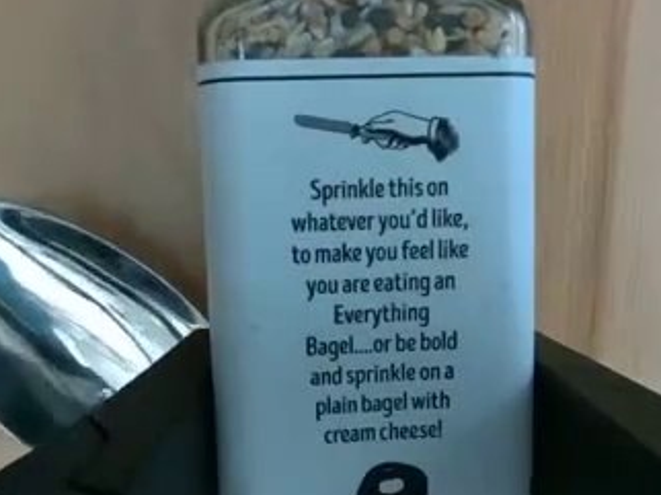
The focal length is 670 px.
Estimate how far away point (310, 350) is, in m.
0.084
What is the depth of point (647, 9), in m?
0.122
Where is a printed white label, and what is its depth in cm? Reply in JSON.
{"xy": [368, 153], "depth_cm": 8.2}
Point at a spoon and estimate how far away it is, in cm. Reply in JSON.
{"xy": [50, 317], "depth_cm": 11.1}
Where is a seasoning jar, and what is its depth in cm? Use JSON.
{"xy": [368, 68], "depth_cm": 8.1}
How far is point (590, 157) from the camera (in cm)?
12.5
